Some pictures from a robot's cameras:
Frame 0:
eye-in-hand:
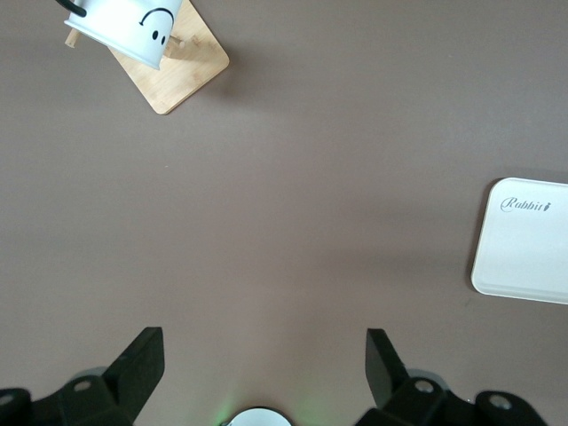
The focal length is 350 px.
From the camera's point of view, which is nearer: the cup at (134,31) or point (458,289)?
cup at (134,31)
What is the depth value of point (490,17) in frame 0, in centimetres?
56.8
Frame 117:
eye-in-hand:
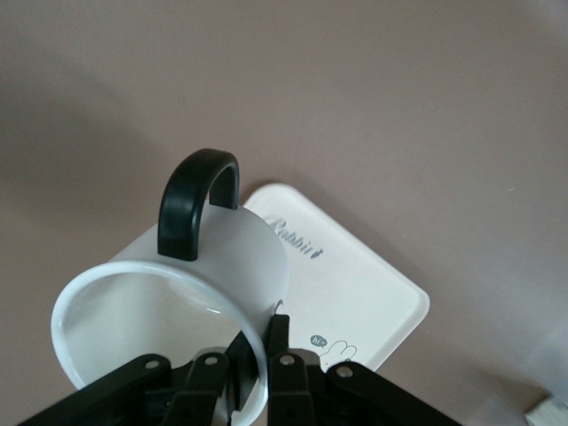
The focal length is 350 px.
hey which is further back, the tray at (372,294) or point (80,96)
tray at (372,294)
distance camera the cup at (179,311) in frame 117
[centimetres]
21.3
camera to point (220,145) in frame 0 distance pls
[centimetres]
62.3
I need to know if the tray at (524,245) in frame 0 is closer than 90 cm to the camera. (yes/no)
Yes.
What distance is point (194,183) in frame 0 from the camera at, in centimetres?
63.7
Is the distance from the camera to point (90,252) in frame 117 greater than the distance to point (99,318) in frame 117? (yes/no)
Yes.
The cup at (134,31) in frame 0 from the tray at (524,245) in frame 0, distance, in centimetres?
69.7
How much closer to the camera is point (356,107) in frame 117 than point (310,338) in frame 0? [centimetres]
31.7
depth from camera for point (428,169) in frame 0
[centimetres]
61.6
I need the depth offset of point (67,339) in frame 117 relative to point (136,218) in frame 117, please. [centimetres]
-19.4
